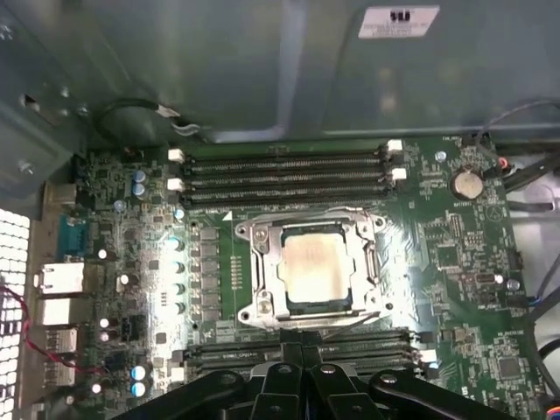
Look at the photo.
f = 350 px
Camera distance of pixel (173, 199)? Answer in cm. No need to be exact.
around 22 centimetres
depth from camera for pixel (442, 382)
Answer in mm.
around 221 millimetres
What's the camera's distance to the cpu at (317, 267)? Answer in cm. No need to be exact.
around 23 centimetres
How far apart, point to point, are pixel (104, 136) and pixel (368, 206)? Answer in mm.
around 178 millimetres
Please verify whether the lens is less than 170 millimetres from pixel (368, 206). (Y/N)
N
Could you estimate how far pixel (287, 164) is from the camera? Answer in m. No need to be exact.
around 0.25 metres
